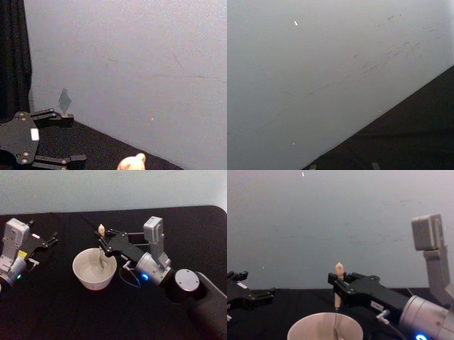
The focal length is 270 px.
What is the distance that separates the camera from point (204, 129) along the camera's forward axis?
468 mm

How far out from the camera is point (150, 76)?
1.790ft

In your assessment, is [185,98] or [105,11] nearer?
[185,98]

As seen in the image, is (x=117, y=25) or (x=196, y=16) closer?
(x=196, y=16)

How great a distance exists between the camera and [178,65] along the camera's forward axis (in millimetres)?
491

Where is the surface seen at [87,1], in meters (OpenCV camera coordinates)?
(-0.061, -0.200, 0.658)

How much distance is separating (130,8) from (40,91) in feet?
1.598

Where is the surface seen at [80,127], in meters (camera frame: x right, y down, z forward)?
(-0.087, 0.114, 0.718)

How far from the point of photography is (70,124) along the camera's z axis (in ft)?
1.219

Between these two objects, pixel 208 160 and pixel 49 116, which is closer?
pixel 49 116

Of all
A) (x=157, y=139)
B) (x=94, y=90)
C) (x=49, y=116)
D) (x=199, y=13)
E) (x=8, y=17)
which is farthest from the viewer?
(x=8, y=17)

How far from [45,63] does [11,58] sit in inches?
5.14

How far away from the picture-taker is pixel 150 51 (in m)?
0.535

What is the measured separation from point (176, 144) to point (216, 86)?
0.144 m

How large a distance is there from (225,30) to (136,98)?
0.236m

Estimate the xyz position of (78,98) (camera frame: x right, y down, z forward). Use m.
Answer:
(-0.096, 0.039, 0.749)

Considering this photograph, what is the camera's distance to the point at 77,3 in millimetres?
690

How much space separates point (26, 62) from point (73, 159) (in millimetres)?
687

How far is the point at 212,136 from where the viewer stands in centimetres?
46.0

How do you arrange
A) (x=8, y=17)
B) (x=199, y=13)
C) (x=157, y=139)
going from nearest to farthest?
(x=199, y=13)
(x=157, y=139)
(x=8, y=17)

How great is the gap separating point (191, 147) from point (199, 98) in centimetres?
9.5

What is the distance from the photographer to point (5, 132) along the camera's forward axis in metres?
0.315

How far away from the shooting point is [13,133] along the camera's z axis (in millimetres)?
315
